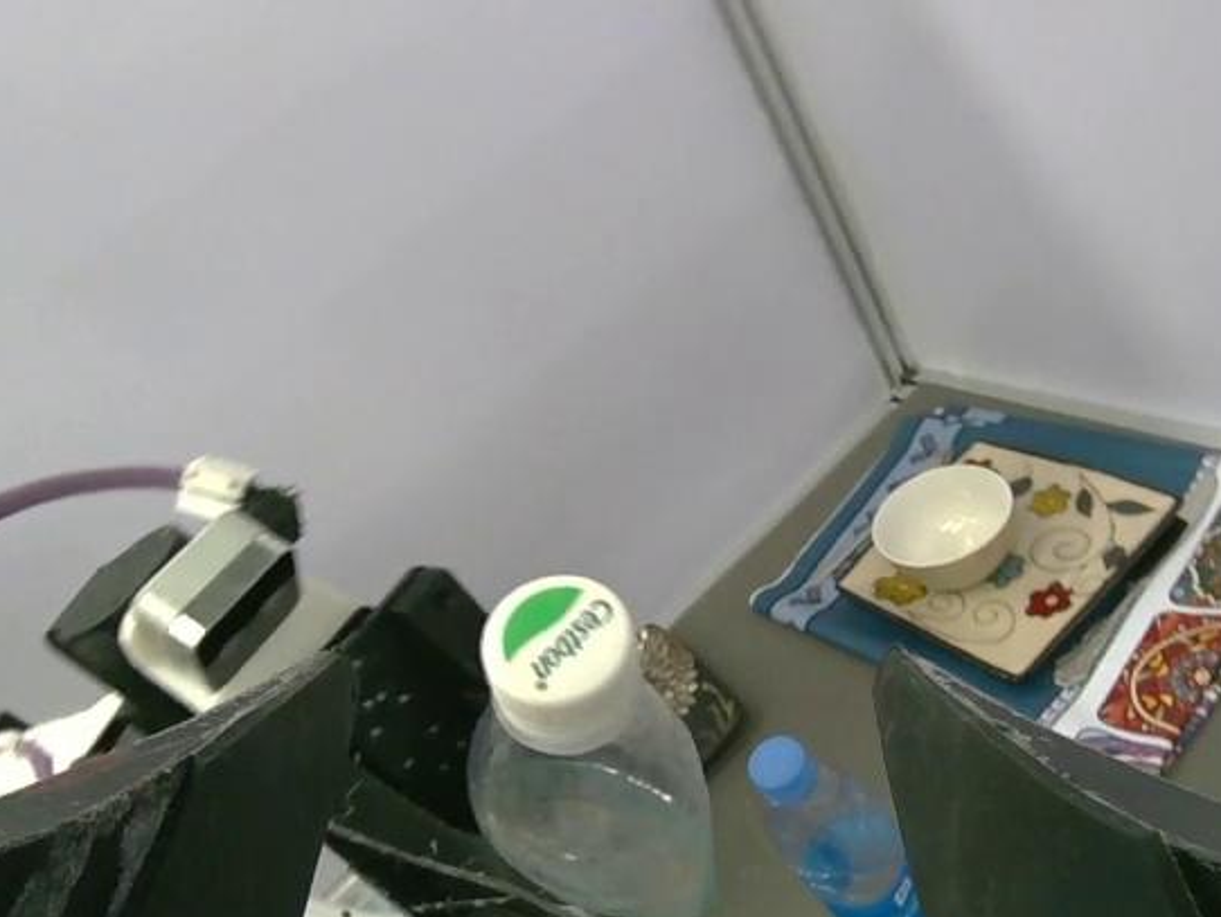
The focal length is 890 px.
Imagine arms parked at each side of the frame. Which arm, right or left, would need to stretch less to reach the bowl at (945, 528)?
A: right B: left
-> A: right
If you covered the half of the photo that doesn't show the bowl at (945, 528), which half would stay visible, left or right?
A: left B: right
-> B: right
